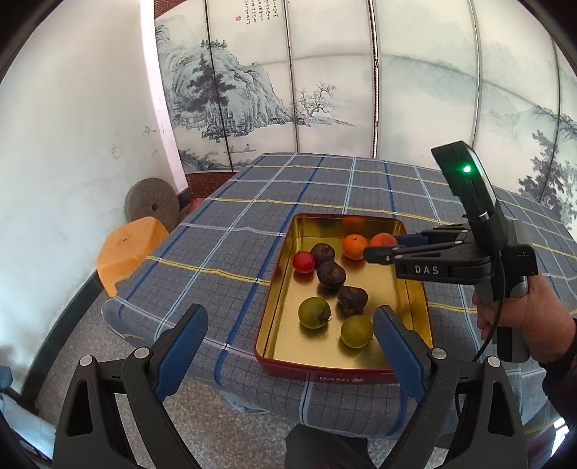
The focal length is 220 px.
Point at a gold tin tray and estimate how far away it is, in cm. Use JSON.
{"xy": [283, 342], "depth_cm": 23.9}
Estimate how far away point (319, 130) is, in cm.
107.5
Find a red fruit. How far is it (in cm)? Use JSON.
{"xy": [303, 261], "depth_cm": 30.3}
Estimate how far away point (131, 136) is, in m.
1.144
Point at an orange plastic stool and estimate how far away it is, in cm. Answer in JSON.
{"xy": [127, 246], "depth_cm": 68.6}
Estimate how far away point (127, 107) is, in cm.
101.2
